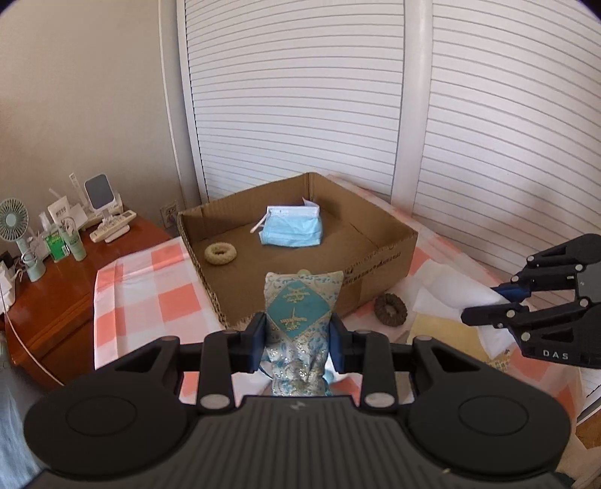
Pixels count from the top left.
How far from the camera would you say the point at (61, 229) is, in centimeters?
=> 46.2 cm
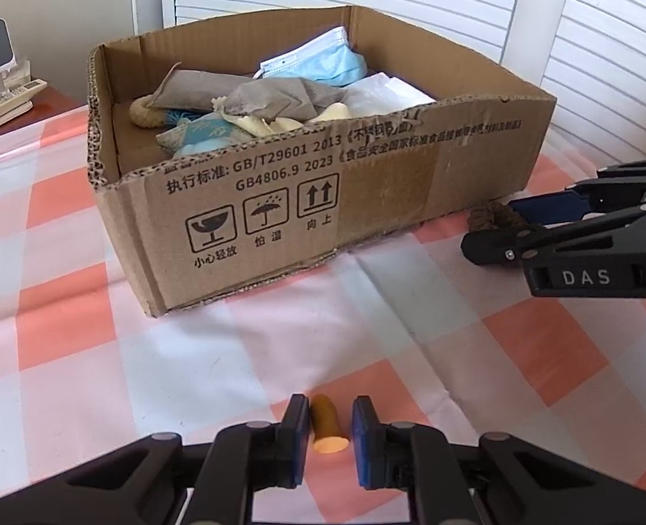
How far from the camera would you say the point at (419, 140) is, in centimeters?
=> 19.7 cm
